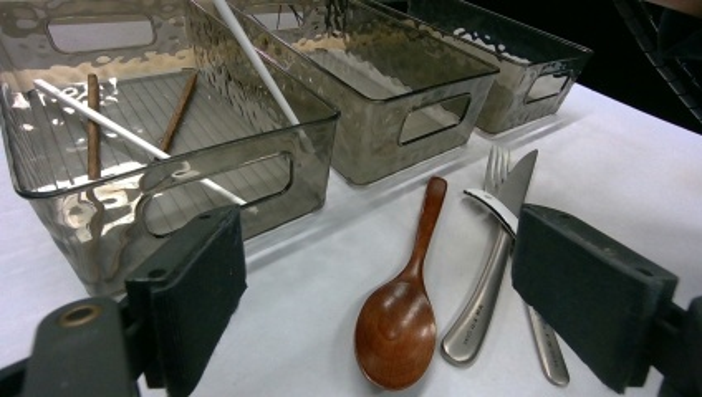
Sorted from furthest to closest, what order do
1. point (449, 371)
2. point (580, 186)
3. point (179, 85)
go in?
1. point (179, 85)
2. point (580, 186)
3. point (449, 371)

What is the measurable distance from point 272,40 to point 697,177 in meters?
0.451

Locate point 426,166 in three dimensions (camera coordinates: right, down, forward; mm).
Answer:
(68, -29, 322)

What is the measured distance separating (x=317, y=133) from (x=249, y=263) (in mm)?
89

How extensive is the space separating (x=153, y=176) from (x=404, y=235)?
6.35 inches

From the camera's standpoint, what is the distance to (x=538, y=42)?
439 millimetres

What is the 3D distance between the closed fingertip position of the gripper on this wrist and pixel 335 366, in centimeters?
10.2

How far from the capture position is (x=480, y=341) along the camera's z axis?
198mm

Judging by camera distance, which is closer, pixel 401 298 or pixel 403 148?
pixel 401 298

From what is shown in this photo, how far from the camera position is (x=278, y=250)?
0.750 ft

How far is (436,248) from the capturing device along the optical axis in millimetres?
249

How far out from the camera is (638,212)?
0.316 meters

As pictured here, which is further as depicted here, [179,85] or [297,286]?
[179,85]

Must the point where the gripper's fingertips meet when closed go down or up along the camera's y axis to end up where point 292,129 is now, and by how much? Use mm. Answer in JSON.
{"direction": "up", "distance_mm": 45}

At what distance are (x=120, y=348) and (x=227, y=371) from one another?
0.135 meters

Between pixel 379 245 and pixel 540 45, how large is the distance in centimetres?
36.3

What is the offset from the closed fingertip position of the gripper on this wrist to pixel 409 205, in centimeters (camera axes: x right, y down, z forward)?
(3.6, -0.2, 16.5)

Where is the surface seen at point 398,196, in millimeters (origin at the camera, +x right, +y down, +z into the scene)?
(38, -2, 286)

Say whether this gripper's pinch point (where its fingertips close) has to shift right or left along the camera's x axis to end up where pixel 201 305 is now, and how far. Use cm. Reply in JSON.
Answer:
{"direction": "left", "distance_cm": 4.0}

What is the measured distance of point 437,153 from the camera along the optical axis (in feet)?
1.082

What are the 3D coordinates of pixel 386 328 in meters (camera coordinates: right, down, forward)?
(0.018, 0.064, 0.177)

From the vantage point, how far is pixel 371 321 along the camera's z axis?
182mm

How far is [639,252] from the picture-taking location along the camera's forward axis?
0.276 m

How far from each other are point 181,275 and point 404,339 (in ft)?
0.438

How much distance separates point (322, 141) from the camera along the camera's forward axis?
8.56 inches

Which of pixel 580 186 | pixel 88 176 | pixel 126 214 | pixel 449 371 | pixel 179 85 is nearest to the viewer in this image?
pixel 126 214

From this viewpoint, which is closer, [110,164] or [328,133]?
[328,133]
